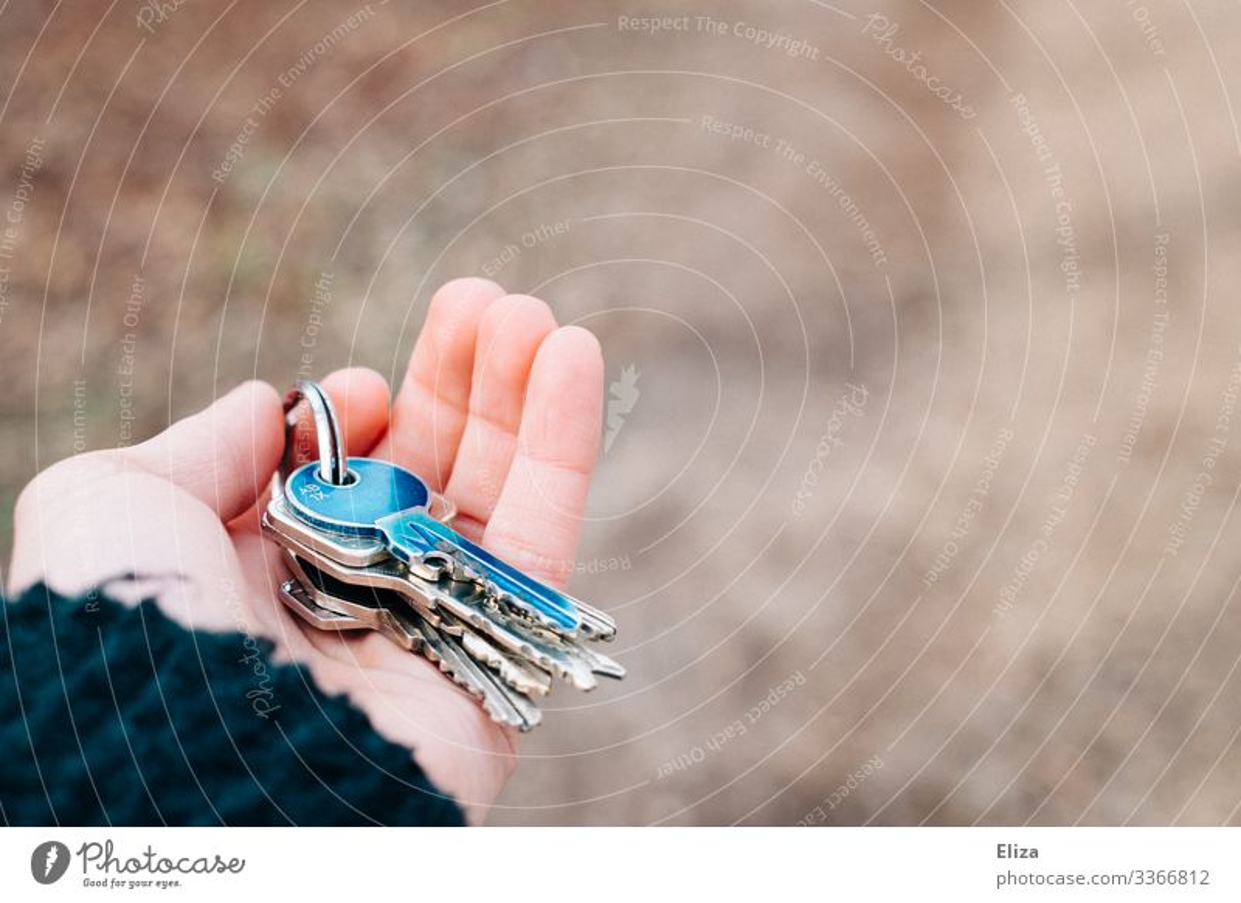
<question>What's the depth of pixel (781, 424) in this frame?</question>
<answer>About 36.4 centimetres.</answer>
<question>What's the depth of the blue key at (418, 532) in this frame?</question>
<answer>About 26.5 centimetres.</answer>
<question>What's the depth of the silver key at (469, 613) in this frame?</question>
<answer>About 25.3 centimetres.</answer>
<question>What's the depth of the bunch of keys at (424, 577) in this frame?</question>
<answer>About 25.8 centimetres.</answer>
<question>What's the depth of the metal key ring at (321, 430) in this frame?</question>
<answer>About 27.6 centimetres.</answer>
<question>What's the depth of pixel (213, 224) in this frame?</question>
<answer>About 35.2 centimetres.</answer>
